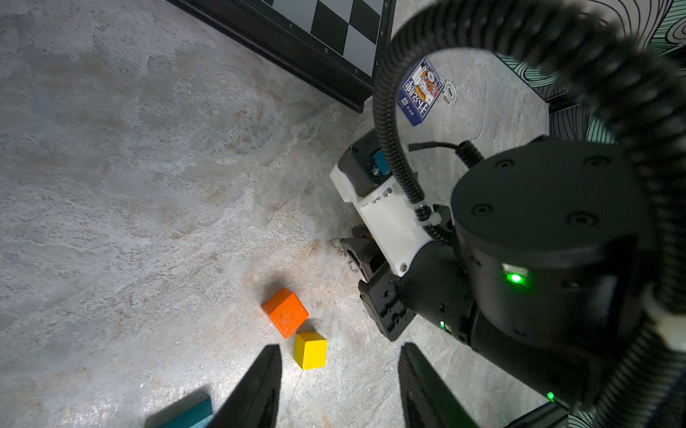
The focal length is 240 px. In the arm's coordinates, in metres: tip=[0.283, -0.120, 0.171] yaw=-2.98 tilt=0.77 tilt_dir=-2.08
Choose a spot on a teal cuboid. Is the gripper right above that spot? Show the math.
Teal cuboid: pixel (189, 414)
Where the gripper would land: (253, 290)
Gap right in the image ~ -0.049 m
Gap up in the image ~ -0.089 m
Image right, in the arm's axes = (cos(yaw), sin(yaw)) = (cos(-2.98), sin(-2.98)) = (-0.987, -0.161)
Image up, in the arm's axes = (-sin(yaw), cos(yaw)) = (0.161, -0.987)
Move = gap right * image right + gap up * image up = -0.049 * (-0.987, -0.161) + (-0.089) * (0.161, -0.987) = (0.034, 0.096) m
Target = tip + move = (0.283, -0.120) + (0.034, 0.096) = (0.317, -0.024) m
Length of the move = sqrt(0.034**2 + 0.096**2) = 0.102 m
Lined up (within 0.02 m)? 0.102 >= 0.02, so no
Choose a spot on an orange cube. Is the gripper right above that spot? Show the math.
Orange cube: pixel (285, 312)
Where the gripper would land: (253, 290)
Gap right in the image ~ 0.024 m
Gap up in the image ~ -0.017 m
Image right, in the arm's axes = (cos(yaw), sin(yaw)) = (cos(-2.98), sin(-2.98)) = (-0.987, -0.161)
Image up, in the arm's axes = (-sin(yaw), cos(yaw)) = (0.161, -0.987)
Move = gap right * image right + gap up * image up = 0.024 * (-0.987, -0.161) + (-0.017) * (0.161, -0.987) = (-0.026, 0.013) m
Target = tip + move = (0.283, -0.120) + (-0.026, 0.013) = (0.257, -0.107) m
Length of the move = sqrt((-0.026)**2 + 0.013**2) = 0.029 m
Lined up (within 0.02 m)? 0.029 >= 0.02, so no
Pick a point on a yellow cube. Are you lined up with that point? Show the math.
Yellow cube: pixel (309, 350)
Where the gripper would land: (253, 290)
Gap right in the image ~ 0.051 m
Gap up in the image ~ -0.055 m
Image right, in the arm's axes = (cos(yaw), sin(yaw)) = (cos(-2.98), sin(-2.98)) = (-0.987, -0.161)
Image up, in the arm's axes = (-sin(yaw), cos(yaw)) = (0.161, -0.987)
Move = gap right * image right + gap up * image up = 0.051 * (-0.987, -0.161) + (-0.055) * (0.161, -0.987) = (-0.059, 0.046) m
Target = tip + move = (0.283, -0.120) + (-0.059, 0.046) = (0.224, -0.074) m
Length of the move = sqrt((-0.059)**2 + 0.046**2) = 0.075 m
Lined up (within 0.02 m)? 0.075 >= 0.02, so no
